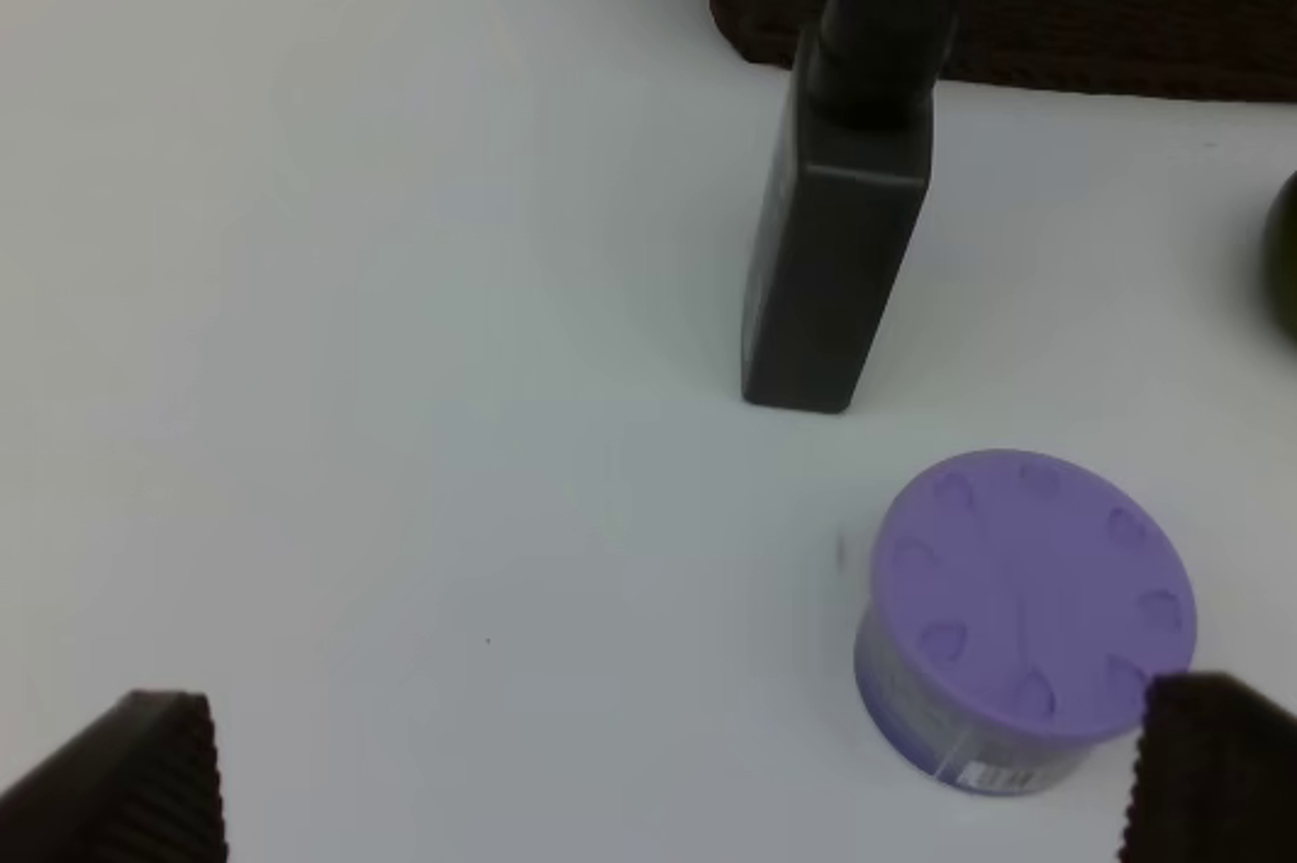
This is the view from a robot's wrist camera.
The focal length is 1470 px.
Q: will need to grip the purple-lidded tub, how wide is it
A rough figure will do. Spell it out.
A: eight centimetres
